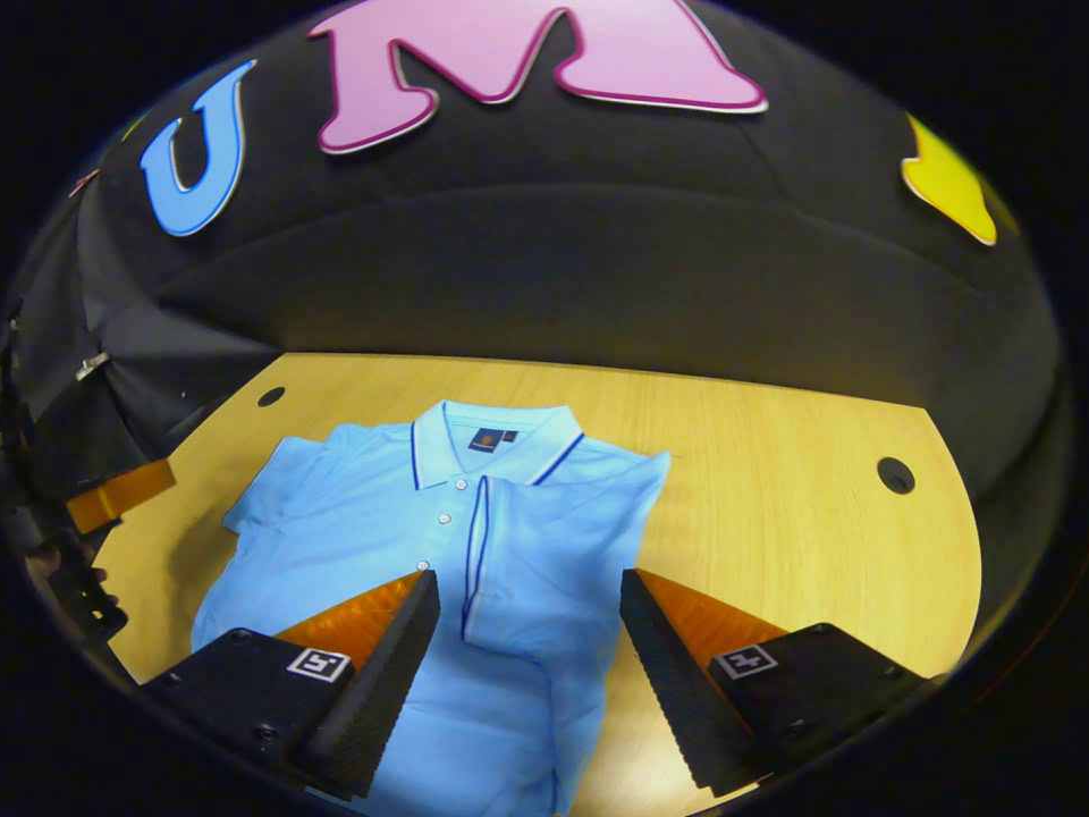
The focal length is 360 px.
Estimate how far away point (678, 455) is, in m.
0.30
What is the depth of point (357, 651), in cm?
7.4
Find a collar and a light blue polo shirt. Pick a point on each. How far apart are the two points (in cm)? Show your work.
Collar: pixel (551, 435), depth ≈ 34.5 cm
Light blue polo shirt: pixel (475, 491), depth ≈ 30.1 cm
Offset across the image ≈ 8.5 cm
Depth offset = 34.5 − 30.1 = 4.4 cm
Straight-line distance = √(offset across the image² + depth offset²) = √(8.5² + 4.4²) = 9.6 cm
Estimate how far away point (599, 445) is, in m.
0.33
